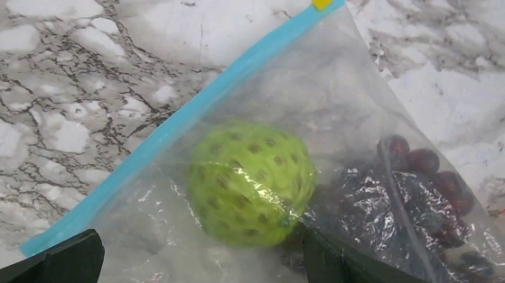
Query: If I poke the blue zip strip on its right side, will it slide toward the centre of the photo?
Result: No.
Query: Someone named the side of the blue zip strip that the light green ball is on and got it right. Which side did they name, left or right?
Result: Right.
